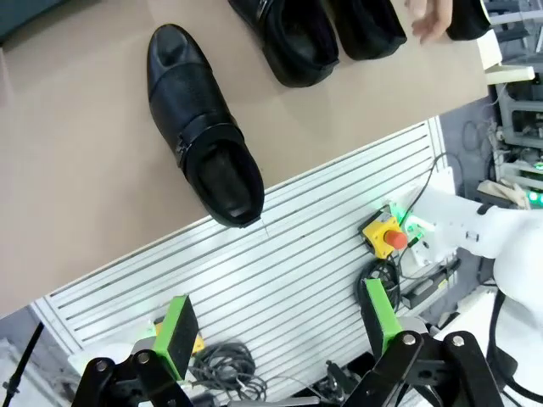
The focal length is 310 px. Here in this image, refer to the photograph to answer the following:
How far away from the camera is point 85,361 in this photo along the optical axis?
521 mm

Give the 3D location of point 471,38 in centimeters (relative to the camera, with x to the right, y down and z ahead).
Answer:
(40.2, -35.1, 47.1)

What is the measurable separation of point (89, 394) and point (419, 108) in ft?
1.982

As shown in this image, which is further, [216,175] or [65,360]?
[65,360]

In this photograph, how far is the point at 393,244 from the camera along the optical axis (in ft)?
2.035

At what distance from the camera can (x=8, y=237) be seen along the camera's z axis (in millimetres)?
325

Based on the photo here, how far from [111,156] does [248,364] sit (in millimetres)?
534

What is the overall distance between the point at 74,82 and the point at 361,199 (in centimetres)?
60.0

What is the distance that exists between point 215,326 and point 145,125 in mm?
452

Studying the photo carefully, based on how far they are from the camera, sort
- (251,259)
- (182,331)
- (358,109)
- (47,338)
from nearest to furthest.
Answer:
(182,331) < (358,109) < (251,259) < (47,338)

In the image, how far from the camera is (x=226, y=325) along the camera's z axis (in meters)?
0.640

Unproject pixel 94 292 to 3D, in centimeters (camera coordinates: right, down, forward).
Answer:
(-35.6, 16.5, 52.2)

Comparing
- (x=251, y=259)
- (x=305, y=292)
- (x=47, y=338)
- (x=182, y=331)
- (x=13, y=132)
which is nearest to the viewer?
(x=182, y=331)

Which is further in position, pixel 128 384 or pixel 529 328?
pixel 529 328

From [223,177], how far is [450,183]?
675 millimetres

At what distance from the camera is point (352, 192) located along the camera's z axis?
2.185ft

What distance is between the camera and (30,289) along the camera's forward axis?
35.1cm

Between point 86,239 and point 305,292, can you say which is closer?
point 86,239

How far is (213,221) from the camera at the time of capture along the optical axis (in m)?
0.576

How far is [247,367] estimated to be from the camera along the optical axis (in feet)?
2.128

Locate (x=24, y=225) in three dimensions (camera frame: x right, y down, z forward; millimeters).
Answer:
(-354, 24, 332)

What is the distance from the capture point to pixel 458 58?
20.66 inches

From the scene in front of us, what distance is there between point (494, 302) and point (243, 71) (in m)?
1.091
